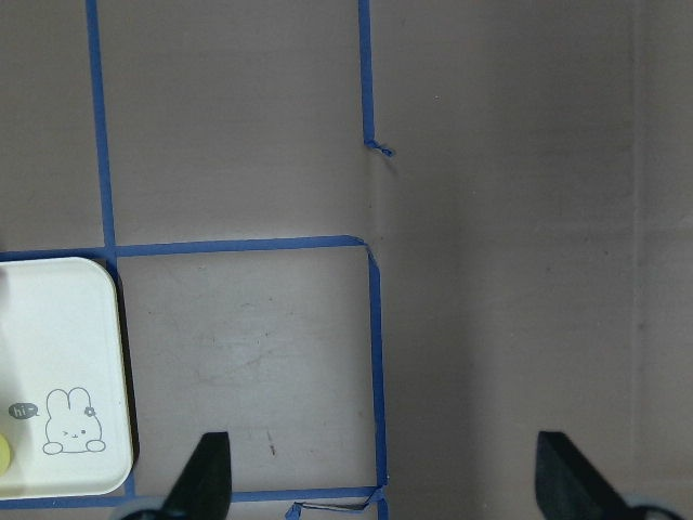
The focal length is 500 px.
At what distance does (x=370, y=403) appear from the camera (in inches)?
18.51

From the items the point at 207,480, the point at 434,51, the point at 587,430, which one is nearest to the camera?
the point at 207,480

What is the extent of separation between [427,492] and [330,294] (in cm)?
21.1

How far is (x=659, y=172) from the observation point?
17.79 inches

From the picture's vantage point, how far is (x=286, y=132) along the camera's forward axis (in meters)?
0.45

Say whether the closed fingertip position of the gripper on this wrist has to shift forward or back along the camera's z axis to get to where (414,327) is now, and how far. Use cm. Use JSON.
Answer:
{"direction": "forward", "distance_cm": 30.4}

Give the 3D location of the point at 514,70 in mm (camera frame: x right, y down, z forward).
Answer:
(147, -169, 444)

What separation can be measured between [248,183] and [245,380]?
182 mm

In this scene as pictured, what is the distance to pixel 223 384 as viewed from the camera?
1.538ft

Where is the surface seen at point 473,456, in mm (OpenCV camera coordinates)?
(118, 184, 474)

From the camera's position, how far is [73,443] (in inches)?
18.57

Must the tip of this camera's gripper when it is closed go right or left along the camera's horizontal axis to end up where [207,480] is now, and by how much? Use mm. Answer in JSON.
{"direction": "left", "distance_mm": 47}

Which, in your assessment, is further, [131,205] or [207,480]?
[131,205]

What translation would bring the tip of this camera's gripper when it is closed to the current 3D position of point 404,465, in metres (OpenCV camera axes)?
(0.040, 0.135, 0.315)

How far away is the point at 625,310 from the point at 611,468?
0.15 metres

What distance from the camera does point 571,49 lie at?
1.452 ft

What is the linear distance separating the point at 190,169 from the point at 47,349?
214mm

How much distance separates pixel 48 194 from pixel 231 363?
0.23m

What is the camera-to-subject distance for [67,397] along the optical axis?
1.536ft

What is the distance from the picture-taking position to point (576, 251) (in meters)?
0.46

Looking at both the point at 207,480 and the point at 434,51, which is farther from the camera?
the point at 434,51

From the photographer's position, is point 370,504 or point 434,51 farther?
point 370,504

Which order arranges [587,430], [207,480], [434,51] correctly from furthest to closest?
[587,430] > [434,51] > [207,480]

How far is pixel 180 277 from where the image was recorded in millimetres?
460

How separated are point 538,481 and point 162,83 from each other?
0.43m

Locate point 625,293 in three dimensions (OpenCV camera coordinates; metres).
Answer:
(0.254, 0.028, 0.461)

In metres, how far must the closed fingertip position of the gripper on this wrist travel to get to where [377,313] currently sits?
0.30
